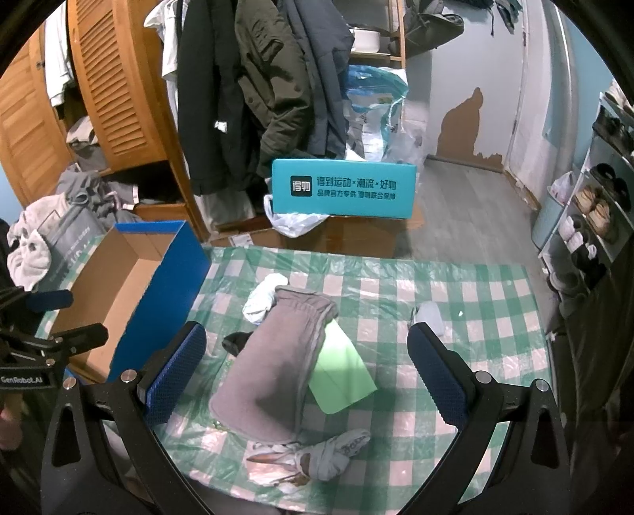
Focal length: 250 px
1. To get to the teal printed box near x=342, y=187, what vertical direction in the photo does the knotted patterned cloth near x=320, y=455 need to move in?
Up.
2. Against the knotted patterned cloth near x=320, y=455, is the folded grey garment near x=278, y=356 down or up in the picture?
Up.
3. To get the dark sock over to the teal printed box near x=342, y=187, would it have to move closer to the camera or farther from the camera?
Farther.
